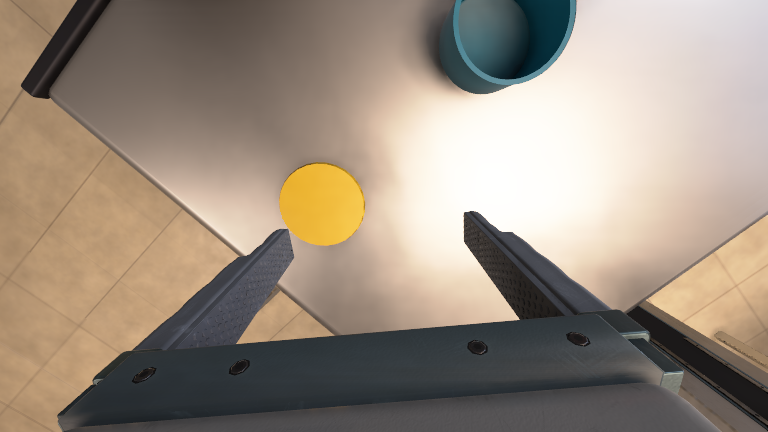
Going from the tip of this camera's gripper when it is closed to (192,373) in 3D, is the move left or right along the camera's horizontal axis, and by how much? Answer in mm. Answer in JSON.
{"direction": "left", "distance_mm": 42}

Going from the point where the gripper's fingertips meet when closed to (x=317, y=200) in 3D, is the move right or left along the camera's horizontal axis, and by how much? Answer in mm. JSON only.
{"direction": "left", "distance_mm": 83}

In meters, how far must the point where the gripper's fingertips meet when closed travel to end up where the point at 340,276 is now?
0.220

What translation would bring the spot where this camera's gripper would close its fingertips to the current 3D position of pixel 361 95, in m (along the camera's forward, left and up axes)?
(0.134, 0.022, 0.163)

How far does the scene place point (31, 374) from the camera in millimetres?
1419

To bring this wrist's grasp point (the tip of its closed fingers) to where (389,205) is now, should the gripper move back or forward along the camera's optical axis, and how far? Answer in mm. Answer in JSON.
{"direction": "forward", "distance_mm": 171}

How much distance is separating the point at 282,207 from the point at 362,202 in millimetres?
107

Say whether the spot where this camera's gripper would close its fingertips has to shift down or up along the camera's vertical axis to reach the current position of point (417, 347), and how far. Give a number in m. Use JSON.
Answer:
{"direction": "down", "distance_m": 0.018}

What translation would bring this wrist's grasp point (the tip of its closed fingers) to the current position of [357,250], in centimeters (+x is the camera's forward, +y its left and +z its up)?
(18.8, 3.3, -3.5)

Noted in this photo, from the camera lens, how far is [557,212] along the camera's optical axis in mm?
387

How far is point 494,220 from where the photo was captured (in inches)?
15.27

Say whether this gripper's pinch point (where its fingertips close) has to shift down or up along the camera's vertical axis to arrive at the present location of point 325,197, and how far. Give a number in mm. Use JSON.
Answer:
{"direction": "up", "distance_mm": 39}

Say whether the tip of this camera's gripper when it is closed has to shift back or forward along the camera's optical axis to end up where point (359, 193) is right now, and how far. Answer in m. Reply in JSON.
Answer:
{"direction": "forward", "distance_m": 0.158}

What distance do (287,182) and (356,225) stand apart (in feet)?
0.347

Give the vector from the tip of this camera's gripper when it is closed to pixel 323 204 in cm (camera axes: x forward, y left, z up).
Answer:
(16.1, 7.5, 3.0)

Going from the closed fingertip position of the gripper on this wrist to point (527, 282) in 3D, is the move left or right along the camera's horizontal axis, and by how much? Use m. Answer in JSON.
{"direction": "right", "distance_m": 0.064}

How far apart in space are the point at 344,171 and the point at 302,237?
10.8cm

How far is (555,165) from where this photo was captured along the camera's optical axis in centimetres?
36.9

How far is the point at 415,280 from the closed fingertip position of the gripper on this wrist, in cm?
22.4

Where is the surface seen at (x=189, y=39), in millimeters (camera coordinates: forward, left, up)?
(322, 226, 205)
